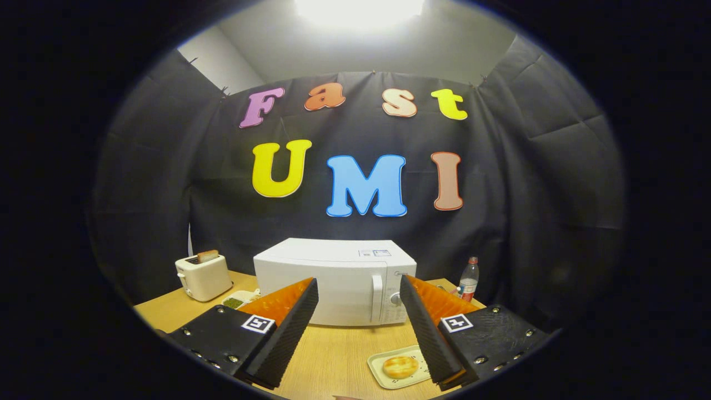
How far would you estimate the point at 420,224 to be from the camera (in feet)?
2.425

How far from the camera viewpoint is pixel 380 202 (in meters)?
0.749

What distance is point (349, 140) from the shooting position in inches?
30.68

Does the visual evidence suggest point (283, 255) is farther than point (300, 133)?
No

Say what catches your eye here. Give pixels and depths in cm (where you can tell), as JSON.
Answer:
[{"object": "small dish", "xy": [236, 300], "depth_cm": 43.4}, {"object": "bun", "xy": [400, 366]}, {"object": "microwave", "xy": [335, 280], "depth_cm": 38.5}, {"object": "tray", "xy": [379, 371]}, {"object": "toaster", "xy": [203, 276]}, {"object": "worktop", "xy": [333, 355]}]

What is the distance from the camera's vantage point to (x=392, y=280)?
389 millimetres

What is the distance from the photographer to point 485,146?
2.467 ft

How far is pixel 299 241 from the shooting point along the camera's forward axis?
60.7cm

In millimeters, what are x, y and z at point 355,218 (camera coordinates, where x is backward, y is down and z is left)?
(-749, 55, 17)

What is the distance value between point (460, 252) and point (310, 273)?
0.669 metres

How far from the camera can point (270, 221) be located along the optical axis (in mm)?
749

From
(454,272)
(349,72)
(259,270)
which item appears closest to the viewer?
(259,270)

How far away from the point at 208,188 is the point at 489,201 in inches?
57.54

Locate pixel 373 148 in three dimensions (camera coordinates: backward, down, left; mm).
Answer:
(-774, -302, -60)

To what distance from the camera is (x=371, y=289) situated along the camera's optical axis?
38.8 cm

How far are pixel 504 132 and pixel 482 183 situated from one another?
0.447m

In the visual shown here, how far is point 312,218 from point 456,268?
0.706m

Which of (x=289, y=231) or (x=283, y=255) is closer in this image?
(x=283, y=255)
